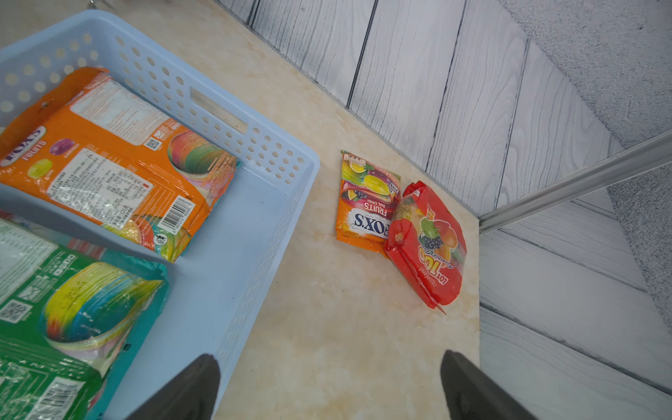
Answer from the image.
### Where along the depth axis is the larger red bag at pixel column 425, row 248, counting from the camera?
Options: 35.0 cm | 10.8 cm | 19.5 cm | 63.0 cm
35.0 cm

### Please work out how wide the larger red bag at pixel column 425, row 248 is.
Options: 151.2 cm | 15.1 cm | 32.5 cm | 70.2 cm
15.1 cm

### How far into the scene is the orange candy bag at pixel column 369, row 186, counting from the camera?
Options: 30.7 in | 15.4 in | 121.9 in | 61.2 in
15.4 in

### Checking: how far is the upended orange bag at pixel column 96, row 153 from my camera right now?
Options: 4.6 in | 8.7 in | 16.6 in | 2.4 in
8.7 in

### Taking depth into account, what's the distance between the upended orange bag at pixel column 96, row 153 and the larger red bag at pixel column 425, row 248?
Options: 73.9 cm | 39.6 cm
39.6 cm

